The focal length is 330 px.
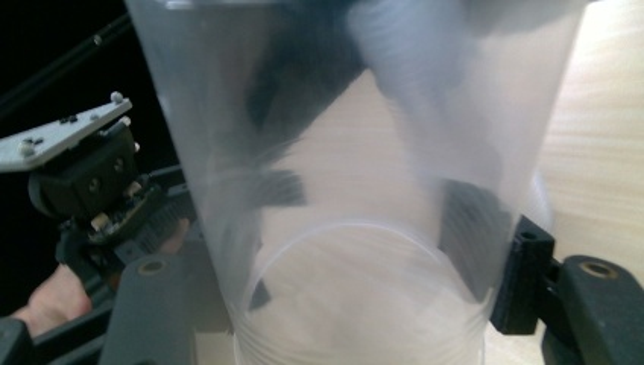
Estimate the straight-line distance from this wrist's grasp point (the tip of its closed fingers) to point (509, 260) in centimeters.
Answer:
5.2

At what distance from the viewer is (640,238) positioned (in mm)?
187

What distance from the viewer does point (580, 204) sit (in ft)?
0.72

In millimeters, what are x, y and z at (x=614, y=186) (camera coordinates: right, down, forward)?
(193, 3, 216)

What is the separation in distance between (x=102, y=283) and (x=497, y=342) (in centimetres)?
22.0

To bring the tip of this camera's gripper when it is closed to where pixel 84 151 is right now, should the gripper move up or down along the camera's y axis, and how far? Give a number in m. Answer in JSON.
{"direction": "up", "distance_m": 0.024}

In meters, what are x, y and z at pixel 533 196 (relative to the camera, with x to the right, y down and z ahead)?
(0.150, 0.010, 0.232)

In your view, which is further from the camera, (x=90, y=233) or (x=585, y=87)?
(x=585, y=87)

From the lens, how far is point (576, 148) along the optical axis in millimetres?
253

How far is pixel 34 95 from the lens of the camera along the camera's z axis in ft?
2.86

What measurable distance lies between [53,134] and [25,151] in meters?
0.02

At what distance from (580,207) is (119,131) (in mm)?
300

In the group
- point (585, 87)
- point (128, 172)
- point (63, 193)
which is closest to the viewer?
point (63, 193)

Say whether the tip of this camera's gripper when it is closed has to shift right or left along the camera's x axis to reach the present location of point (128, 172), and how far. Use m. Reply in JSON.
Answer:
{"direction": "left", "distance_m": 0.129}

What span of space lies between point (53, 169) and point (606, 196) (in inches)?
13.01

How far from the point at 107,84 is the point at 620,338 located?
3.855 ft

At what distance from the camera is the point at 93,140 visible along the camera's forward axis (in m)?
0.19

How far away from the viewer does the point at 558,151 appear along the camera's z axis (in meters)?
0.26

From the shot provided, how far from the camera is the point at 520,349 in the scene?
18.2 cm

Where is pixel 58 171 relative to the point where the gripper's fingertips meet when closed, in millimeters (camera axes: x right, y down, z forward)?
(-148, -12, 61)

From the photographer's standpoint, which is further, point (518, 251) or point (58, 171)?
point (58, 171)

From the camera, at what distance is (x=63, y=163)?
0.18 meters

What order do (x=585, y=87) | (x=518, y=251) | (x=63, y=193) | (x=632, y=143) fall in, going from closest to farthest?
(x=518, y=251)
(x=63, y=193)
(x=632, y=143)
(x=585, y=87)

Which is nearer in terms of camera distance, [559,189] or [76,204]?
[76,204]

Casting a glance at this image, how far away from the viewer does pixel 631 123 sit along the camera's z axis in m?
0.24

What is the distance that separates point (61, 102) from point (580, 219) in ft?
3.78

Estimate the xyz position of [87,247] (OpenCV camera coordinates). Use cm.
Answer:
(-13.1, 3.6, 18.3)
